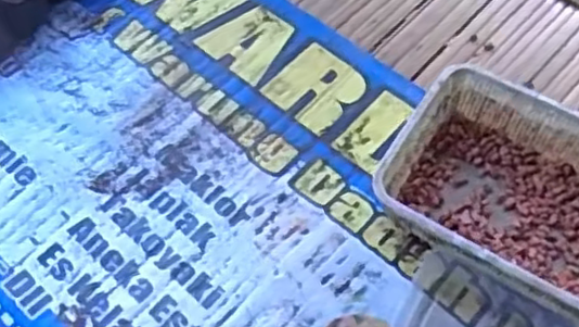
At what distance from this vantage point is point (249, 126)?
2.983ft

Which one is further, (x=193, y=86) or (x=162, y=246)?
(x=193, y=86)

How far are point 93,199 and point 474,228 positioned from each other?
17.35 inches

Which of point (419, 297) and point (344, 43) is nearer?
point (419, 297)

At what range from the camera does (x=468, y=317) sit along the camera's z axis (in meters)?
0.78

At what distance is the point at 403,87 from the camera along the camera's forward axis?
931 mm

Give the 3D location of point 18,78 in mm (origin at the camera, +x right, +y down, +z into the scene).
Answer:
(-357, -112, 952)

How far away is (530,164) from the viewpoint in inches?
33.57

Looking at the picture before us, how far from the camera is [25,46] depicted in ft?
3.21

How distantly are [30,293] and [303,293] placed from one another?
0.980 feet

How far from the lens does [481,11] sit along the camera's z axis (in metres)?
1.00

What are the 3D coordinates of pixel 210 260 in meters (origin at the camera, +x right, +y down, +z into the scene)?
(-0.088, 0.108, 0.819)

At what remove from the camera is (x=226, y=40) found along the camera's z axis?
974mm

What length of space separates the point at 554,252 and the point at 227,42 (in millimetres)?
489

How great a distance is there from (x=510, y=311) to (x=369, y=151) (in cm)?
24.6

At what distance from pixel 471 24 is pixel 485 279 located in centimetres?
36.9

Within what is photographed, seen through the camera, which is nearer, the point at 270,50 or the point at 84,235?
the point at 84,235

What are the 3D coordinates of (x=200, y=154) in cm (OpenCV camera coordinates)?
(-11.0, -1.1, 88.8)

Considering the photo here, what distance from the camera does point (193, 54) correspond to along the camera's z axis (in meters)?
0.96

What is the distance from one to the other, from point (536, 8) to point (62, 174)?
67.1 centimetres

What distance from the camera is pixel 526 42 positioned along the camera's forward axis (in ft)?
3.17
